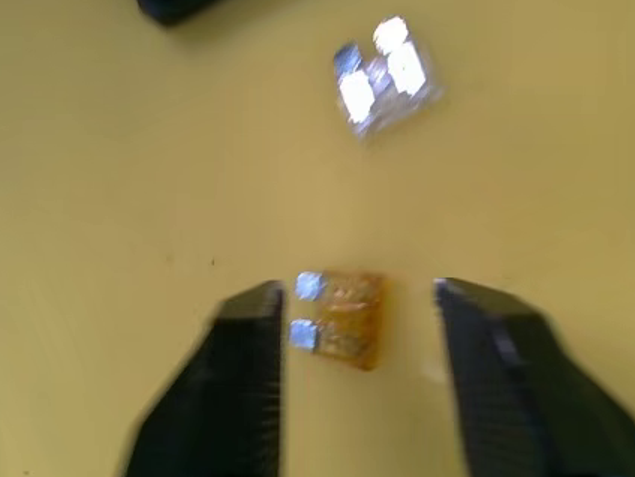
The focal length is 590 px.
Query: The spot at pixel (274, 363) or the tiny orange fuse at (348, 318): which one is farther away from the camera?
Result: the tiny orange fuse at (348, 318)
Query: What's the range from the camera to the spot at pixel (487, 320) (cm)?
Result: 7.8 centimeters
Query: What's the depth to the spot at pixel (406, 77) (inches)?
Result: 4.5 inches
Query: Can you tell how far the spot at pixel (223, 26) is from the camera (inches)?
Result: 5.3 inches
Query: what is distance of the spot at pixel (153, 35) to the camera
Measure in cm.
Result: 14.2 centimeters
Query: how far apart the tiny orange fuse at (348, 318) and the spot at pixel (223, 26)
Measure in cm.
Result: 7.3 centimeters
